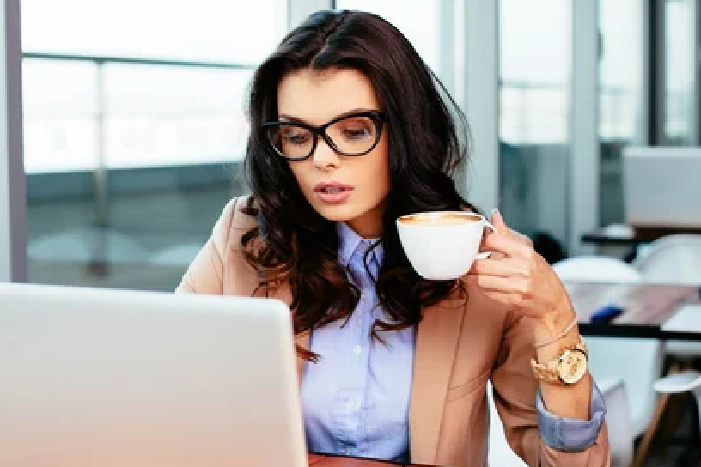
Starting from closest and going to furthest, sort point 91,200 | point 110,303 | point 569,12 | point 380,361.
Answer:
point 110,303 < point 380,361 < point 91,200 < point 569,12

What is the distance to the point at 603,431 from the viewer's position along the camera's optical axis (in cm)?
200

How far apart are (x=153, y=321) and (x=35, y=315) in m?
0.14

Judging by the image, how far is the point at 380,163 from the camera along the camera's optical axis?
2027mm

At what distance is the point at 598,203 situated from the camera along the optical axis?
7533 millimetres

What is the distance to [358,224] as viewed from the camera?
7.16 ft

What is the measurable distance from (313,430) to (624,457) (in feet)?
5.33

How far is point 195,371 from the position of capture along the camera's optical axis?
129 centimetres

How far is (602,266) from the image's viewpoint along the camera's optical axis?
4670 mm

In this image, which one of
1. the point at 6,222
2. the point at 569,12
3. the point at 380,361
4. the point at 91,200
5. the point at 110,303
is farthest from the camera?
the point at 569,12

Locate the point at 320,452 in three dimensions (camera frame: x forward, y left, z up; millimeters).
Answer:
(2035, 46, -336)

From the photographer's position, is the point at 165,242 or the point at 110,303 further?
the point at 165,242

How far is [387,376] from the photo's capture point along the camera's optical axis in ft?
6.77

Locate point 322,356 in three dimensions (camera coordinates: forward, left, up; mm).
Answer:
(2085, 44, -193)

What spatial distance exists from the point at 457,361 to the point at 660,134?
7.51m

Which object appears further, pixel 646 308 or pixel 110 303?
pixel 646 308

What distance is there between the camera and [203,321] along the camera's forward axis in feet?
4.17

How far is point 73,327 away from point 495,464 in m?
1.73

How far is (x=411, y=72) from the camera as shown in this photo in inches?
81.1

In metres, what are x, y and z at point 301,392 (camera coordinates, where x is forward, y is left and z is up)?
(2.07, 0.08, -0.25)

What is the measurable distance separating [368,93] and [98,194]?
6.24 feet

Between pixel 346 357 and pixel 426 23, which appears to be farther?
pixel 426 23

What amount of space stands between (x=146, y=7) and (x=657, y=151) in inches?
115
